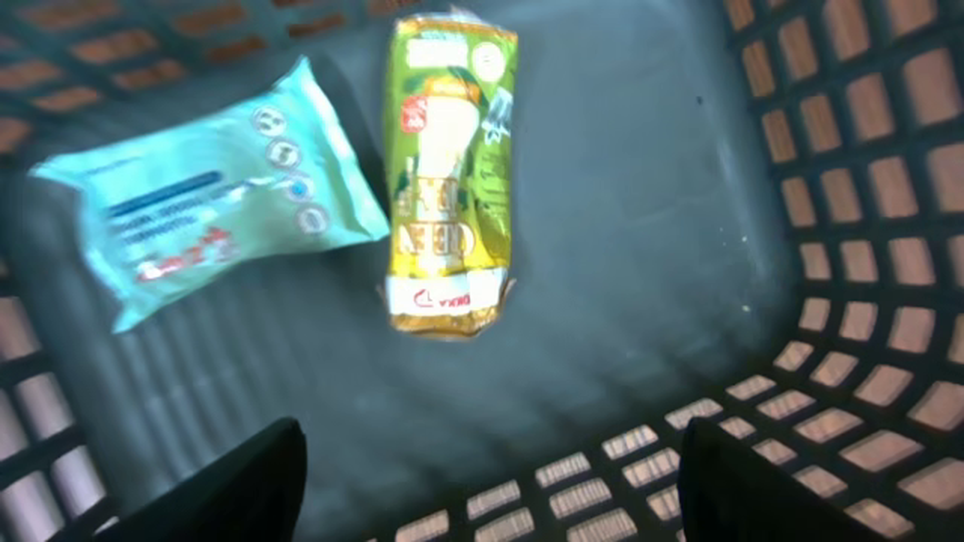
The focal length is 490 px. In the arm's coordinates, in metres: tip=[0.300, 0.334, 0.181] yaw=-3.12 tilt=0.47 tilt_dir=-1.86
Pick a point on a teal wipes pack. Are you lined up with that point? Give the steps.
Teal wipes pack: at (232, 188)
Where the gripper would land: (436, 341)
Gap right in the image ≈ -0.089 m
Gap up in the image ≈ 0.067 m
Image right, in the arm's axes = (cos(yaw), sin(yaw)) = (cos(-3.12), sin(-3.12)) = (-1.000, -0.022)
Image up, in the arm's axes = (-sin(yaw), cos(yaw)) = (0.022, -1.000)
Move = gap right * image right + gap up * image up = -0.089 * (-1.000, -0.022) + 0.067 * (0.022, -1.000) = (0.090, -0.065) m
New position = tip + move = (0.300, 0.334) + (0.090, -0.065) = (0.390, 0.269) m
Length of the move = sqrt(0.090^2 + (-0.065)^2) = 0.111 m
Lined up (within 0.02 m)? 0.111 >= 0.02, so no
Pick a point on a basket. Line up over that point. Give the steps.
Basket: at (758, 113)
Where the gripper would land: (436, 341)
Gap right in the image ≈ 0.168 m
Gap up in the image ≈ 0.116 m
Image right, in the arm's axes = (cos(yaw), sin(yaw)) = (cos(-3.12), sin(-3.12)) = (-1.000, -0.022)
Image up, in the arm's axes = (-sin(yaw), cos(yaw)) = (0.022, -1.000)
Move = gap right * image right + gap up * image up = 0.168 * (-1.000, -0.022) + 0.116 * (0.022, -1.000) = (-0.165, -0.120) m
New position = tip + move = (0.300, 0.334) + (-0.165, -0.120) = (0.135, 0.214) m
Length of the move = sqrt((-0.165)^2 + (-0.120)^2) = 0.204 m
Already lined up (within 0.02 m)? 0.204 >= 0.02, so no
